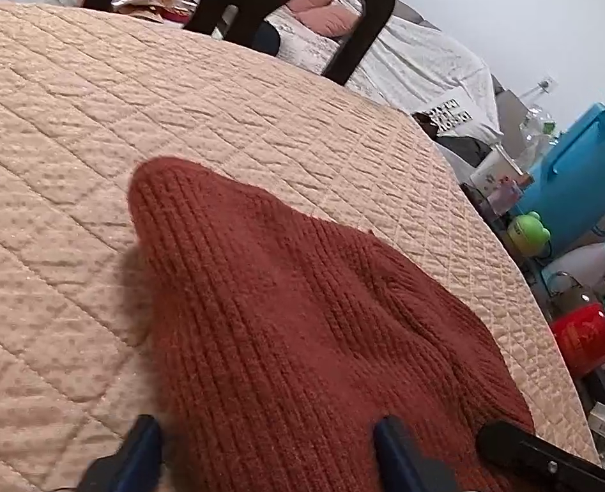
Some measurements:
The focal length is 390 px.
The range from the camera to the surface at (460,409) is 5.8 inches.
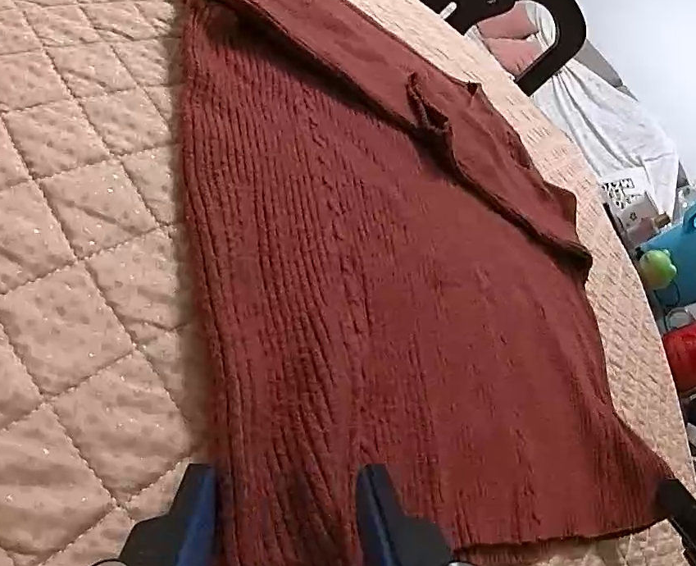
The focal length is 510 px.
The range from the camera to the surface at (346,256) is 7.2 inches.
